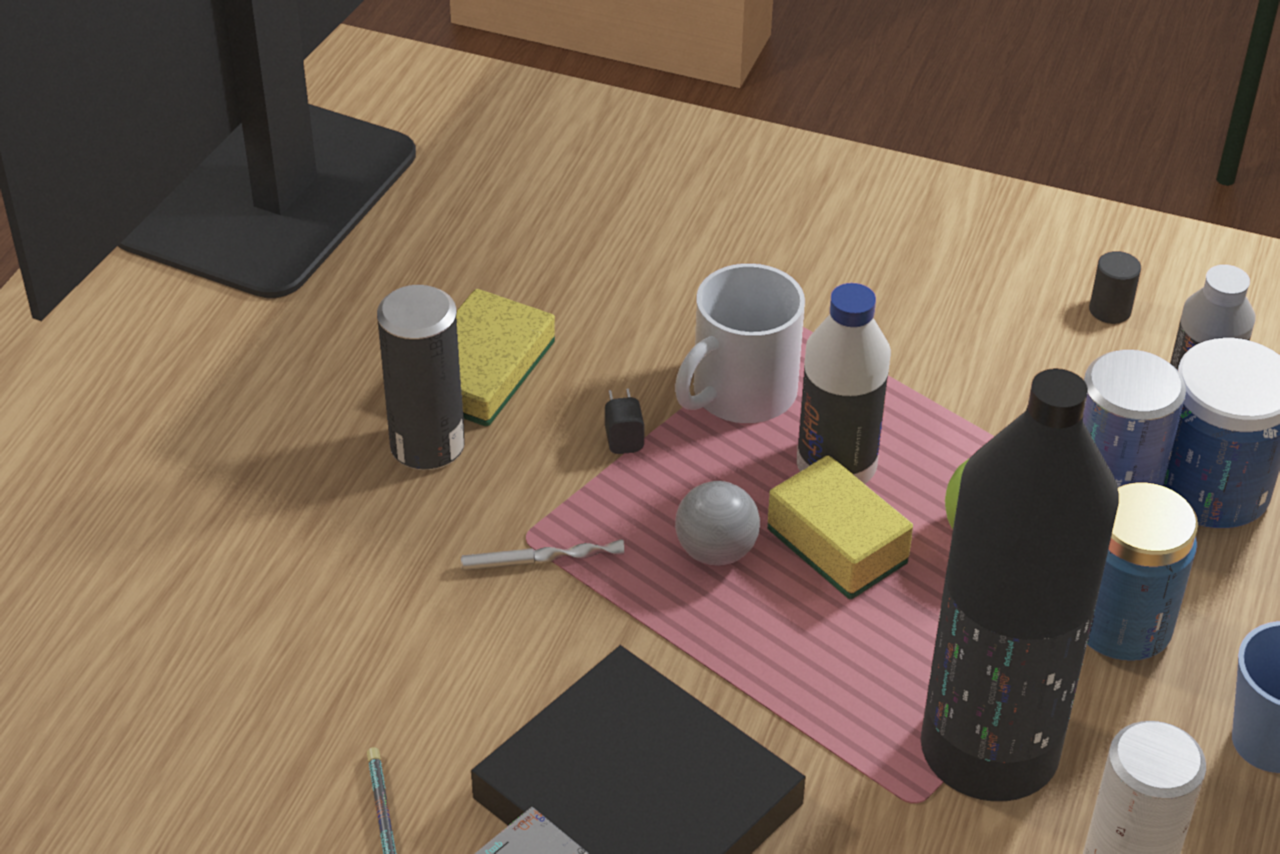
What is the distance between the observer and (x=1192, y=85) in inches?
138.33

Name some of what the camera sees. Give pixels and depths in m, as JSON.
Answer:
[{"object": "box", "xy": [639, 769], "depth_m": 1.360}, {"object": "ball", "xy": [717, 523], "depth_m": 1.477}]

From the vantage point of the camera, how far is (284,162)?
68.63 inches

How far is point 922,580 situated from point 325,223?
1.862ft

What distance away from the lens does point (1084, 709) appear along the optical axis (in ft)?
4.706

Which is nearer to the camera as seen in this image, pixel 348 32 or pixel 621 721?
pixel 621 721

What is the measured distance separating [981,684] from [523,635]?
1.056ft

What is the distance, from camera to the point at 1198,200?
10.860 ft

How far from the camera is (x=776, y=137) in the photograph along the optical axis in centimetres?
185.8

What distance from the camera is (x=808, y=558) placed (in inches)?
59.62

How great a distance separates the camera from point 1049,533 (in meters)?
1.215

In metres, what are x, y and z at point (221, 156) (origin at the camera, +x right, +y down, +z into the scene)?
(-0.339, -0.219, 1.817)

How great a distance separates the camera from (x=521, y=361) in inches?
64.06

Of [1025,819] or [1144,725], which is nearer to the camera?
[1144,725]

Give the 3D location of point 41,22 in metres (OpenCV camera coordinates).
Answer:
(-0.386, -0.261, 1.446)

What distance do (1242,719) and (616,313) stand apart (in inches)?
22.39

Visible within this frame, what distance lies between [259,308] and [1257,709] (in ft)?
2.594

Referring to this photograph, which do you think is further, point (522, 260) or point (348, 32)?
point (348, 32)
